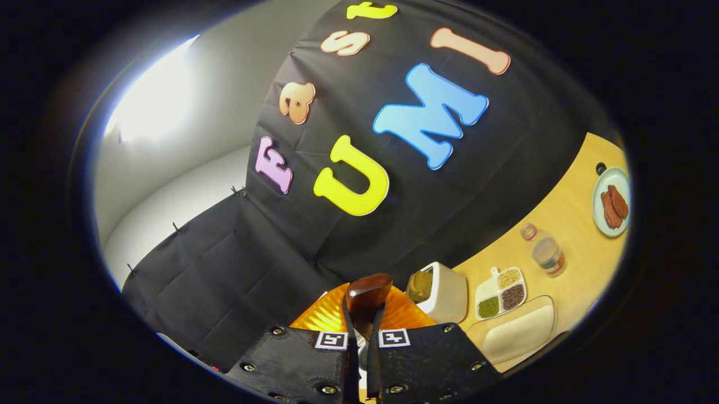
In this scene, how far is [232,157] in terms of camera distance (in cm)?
185.9

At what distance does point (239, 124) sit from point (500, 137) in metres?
2.379

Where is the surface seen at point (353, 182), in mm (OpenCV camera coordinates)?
(-34, -109, 772)

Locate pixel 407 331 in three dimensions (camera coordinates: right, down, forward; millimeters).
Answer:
(22, 69, 64)

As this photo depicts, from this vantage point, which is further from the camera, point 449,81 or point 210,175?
point 210,175

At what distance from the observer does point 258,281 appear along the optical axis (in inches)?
43.89

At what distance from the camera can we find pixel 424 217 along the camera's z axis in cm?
70.3

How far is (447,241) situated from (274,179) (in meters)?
0.922

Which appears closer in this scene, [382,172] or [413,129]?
[413,129]

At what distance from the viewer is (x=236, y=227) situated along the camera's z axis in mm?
1055

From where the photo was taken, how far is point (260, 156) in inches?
35.18

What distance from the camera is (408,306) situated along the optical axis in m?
0.095

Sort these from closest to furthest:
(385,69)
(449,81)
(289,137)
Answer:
(449,81) < (385,69) < (289,137)

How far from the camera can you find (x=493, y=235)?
0.583 meters

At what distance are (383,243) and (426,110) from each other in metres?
0.666

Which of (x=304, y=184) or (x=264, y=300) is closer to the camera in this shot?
(x=304, y=184)

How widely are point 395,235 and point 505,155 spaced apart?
1.955 feet

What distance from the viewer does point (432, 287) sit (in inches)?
17.86

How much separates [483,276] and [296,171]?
96.3 centimetres

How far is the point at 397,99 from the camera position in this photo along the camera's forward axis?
529 mm

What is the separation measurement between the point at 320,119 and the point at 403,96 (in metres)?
0.383

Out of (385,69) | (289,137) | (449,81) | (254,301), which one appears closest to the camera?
(449,81)

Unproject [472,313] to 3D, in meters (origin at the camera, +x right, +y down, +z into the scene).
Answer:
(0.341, 0.378, 0.378)
